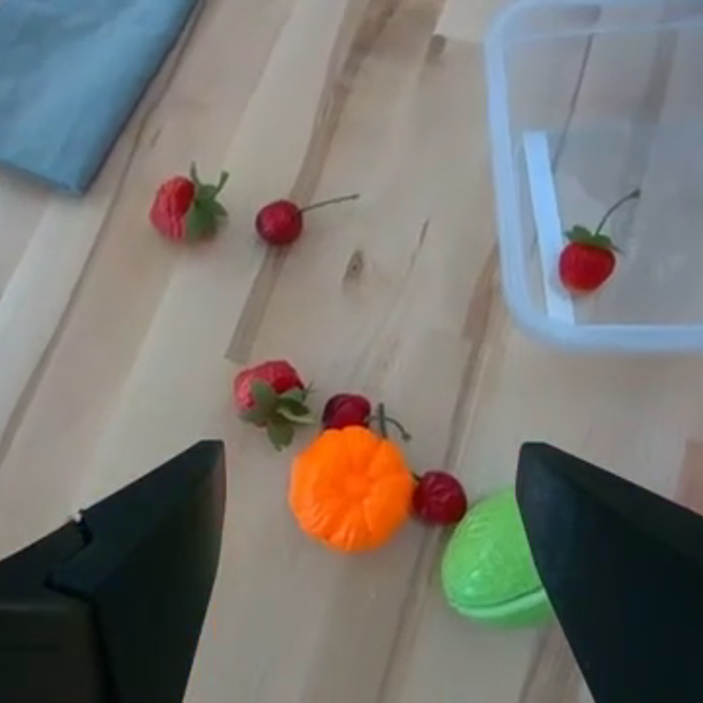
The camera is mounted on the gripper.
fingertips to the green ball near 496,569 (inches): 6.3
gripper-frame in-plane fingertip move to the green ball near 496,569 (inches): right 2.4, then down 4.2
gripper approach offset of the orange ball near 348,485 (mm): 130
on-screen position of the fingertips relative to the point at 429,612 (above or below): above
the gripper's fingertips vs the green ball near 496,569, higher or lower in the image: higher
